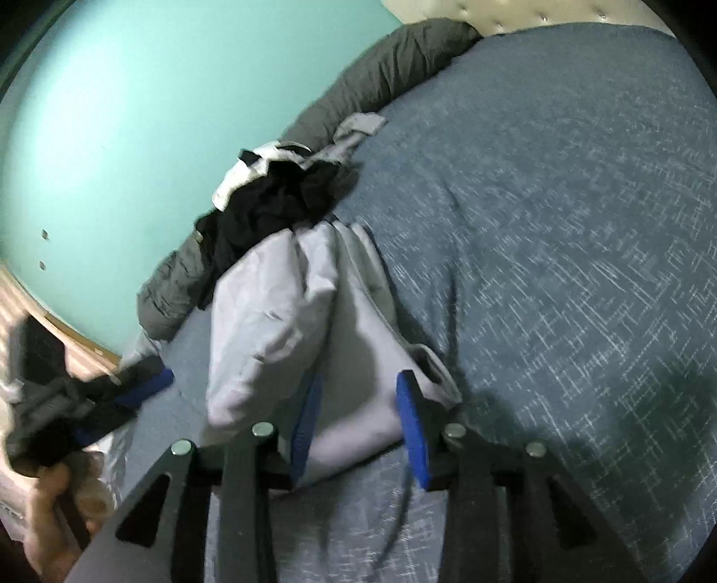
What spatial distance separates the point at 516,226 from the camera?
0.609ft

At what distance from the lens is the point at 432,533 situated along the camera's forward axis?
105 millimetres

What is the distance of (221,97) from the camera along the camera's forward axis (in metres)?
0.802

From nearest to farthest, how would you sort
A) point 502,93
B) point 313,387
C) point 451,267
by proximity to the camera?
point 313,387
point 451,267
point 502,93

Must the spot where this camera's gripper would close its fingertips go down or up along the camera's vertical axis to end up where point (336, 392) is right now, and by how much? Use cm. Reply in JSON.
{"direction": "down", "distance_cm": 2.4}

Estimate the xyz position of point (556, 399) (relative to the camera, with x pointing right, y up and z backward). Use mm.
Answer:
(100, -48, -105)

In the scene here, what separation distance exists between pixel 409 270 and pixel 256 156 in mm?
690

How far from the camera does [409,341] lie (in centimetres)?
20.8

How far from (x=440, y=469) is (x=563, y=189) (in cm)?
22.5

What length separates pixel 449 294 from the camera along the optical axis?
0.205 meters

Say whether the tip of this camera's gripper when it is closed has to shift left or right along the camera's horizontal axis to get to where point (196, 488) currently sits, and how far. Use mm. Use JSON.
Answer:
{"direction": "left", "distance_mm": 47}

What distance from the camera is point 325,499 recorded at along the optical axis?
0.543 feet

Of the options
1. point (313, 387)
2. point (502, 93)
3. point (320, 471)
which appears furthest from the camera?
point (502, 93)

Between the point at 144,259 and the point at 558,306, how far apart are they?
5.303 ft

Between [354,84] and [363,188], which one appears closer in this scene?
[363,188]

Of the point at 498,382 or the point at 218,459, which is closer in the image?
the point at 218,459

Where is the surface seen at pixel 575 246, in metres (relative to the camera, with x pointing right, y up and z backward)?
(0.145, 0.038, -0.137)

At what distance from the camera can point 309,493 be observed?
0.177 metres

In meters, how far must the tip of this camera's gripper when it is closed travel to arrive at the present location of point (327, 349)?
0.084

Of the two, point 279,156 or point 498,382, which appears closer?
point 498,382

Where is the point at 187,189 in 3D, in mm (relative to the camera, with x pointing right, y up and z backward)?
(-782, 527, -1005)

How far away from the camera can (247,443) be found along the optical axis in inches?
2.62

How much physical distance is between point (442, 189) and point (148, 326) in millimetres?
1229

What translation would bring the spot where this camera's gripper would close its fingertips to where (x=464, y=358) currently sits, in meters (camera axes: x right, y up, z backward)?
(0.070, 0.000, -0.042)

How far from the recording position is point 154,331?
37.58 inches

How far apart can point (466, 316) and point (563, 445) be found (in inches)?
4.50

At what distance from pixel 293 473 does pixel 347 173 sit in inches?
21.47
